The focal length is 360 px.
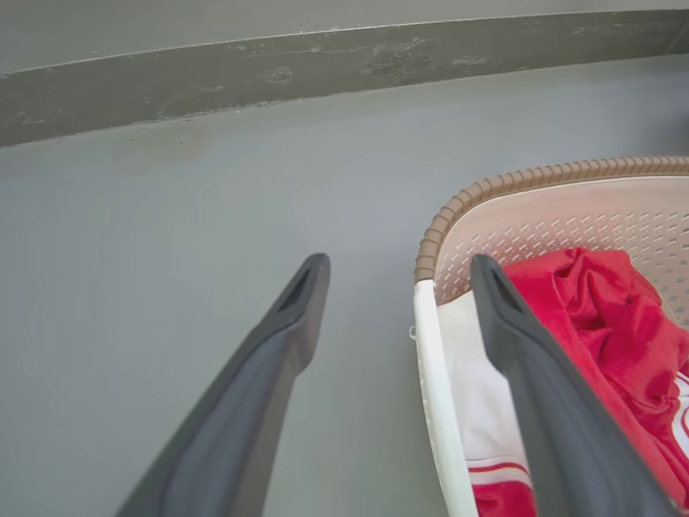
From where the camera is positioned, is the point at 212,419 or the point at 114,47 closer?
the point at 212,419

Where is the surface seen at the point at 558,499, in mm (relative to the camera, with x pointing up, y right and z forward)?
(-39, 34, 53)

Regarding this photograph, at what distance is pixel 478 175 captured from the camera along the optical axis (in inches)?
14.04

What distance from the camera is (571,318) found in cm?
21.8

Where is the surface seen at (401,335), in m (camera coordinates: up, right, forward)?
(-0.065, 0.048, 0.299)

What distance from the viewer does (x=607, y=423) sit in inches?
2.22

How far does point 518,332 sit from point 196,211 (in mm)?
326

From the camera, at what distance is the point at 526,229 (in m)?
0.223

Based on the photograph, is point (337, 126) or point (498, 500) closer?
point (498, 500)

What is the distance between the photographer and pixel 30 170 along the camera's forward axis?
0.362 meters

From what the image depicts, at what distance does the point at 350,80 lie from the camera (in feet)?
1.262

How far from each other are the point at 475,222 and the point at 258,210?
0.210m

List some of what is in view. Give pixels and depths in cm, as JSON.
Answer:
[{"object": "low grey ledge", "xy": [287, 76], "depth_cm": 36.8}]

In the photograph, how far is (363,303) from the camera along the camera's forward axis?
0.310m

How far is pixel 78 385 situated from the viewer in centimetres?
28.7

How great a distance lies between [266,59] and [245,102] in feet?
0.184

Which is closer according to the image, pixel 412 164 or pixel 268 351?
pixel 268 351

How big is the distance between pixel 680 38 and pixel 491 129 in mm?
345
